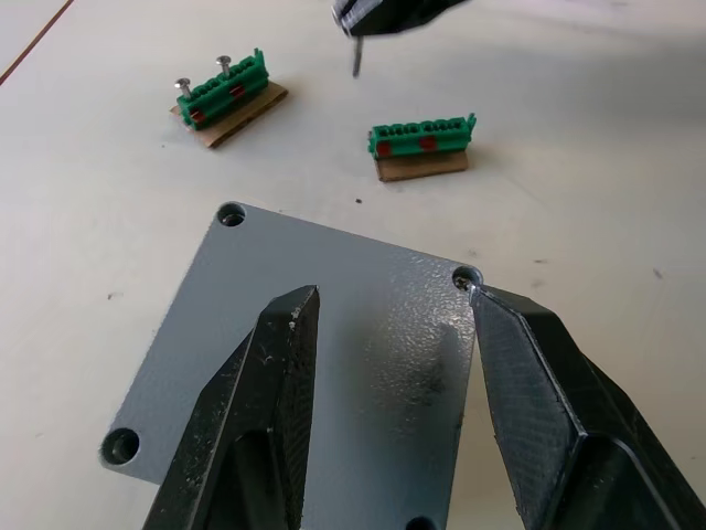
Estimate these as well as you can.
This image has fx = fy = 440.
what depth is pixel 362,489 at
Report lengths in metres. Just the number. Answer: 0.092
How far into the scene is pixel 278,388, counting from the camera in metres? Just the number. Answer: 0.062
How far does pixel 29,507 lie from the point of view of this shot in metres? Just the number. Answer: 0.132
Distance of pixel 487,382 from the lens in metres? Just the number. Answer: 0.099
Let me know whether pixel 194,140 is farther from the camera than 0.3 m. Answer: no
Could you work out the distance between pixel 487,382 and pixel 242,394 in metres? Just the number. Answer: 0.060
